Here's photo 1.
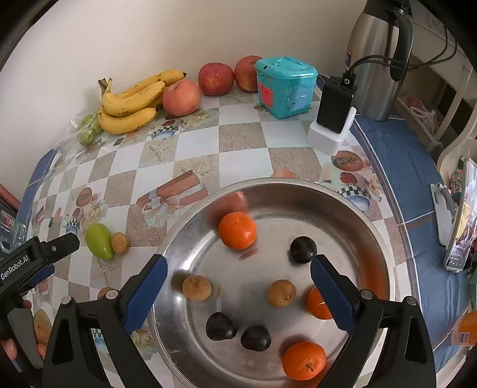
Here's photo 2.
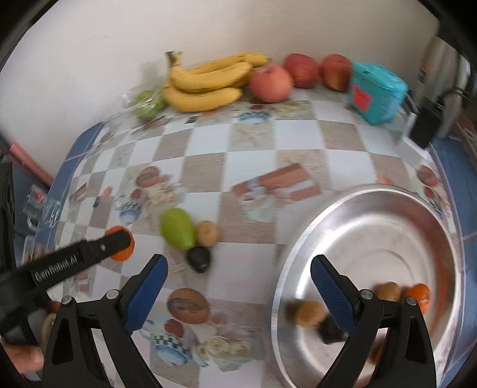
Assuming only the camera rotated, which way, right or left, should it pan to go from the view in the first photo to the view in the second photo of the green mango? left
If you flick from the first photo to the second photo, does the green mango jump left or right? right
